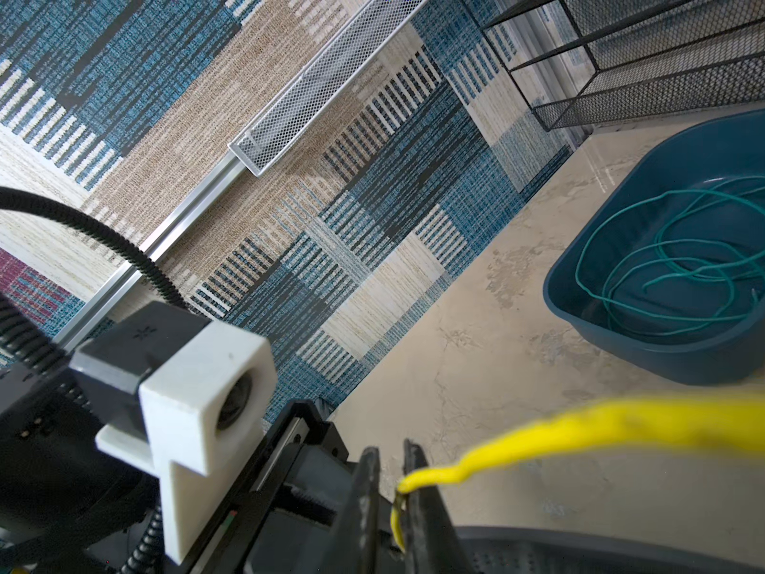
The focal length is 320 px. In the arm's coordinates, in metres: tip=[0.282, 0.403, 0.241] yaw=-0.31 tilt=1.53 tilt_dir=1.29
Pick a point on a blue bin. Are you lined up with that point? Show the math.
Blue bin: at (683, 358)
Spot straight below the gripper: below the image
Offset right in the image ≈ 0.113 m
Offset up in the image ≈ 0.105 m
Image right, in the arm's axes = (cos(yaw), sin(yaw)) = (cos(-0.31), sin(-0.31)) = (0.952, -0.305)
Image up, in the arm's axes = (-sin(yaw), cos(yaw)) = (0.305, 0.952)
Move = offset right * image right + offset up * image up = 0.113 * (0.952, -0.305) + 0.105 * (0.305, 0.952) = (0.140, 0.065) m
Goal = tip + move = (0.282, 0.403) + (0.140, 0.065) = (0.422, 0.468) m
Distance to move = sqrt(0.140^2 + 0.065^2) = 0.154 m
Lined up (within 0.02 m)? 0.154 >= 0.02, so no
